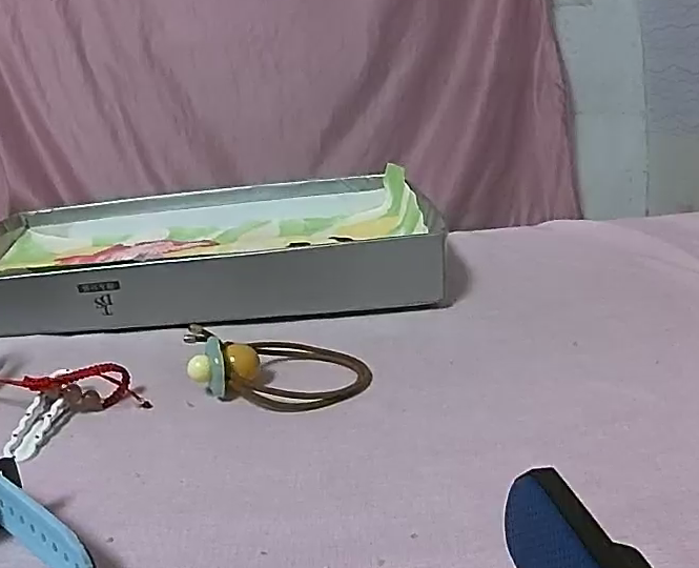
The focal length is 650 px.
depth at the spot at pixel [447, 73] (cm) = 129
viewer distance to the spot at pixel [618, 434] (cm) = 21
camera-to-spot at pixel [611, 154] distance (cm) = 137
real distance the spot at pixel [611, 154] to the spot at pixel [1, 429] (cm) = 141
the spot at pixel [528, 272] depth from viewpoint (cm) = 36
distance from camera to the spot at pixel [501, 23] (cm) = 125
